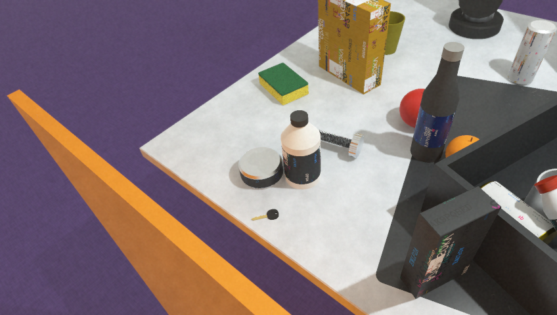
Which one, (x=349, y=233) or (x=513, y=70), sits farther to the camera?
(x=513, y=70)

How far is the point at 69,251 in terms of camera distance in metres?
1.608

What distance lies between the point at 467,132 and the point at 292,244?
0.441m

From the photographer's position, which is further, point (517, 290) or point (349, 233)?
point (349, 233)

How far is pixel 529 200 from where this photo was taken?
0.601m

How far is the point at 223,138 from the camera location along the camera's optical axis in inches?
33.00

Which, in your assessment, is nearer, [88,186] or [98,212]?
[88,186]

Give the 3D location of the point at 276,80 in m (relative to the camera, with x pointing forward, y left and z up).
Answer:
(0.915, 0.006, 0.185)

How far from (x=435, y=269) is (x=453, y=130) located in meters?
0.383

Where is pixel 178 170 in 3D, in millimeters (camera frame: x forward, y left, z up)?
(782, 204, -26)

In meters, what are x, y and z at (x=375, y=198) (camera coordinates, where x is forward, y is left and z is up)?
(0.689, -0.175, -0.074)

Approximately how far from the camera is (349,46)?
2.820 feet

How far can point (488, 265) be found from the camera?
564 millimetres

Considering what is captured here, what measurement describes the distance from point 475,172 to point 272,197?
355mm

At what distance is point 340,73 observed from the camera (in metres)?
0.935

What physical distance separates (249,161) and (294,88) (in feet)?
0.810

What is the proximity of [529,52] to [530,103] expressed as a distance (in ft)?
0.358

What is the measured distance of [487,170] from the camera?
0.667m

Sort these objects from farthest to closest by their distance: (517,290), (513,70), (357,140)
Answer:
(513,70)
(357,140)
(517,290)

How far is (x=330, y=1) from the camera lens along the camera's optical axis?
2.762 ft

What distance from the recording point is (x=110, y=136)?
6.913 feet

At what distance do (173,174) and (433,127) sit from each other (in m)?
0.507

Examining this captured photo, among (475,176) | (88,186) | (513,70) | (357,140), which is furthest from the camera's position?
(513,70)
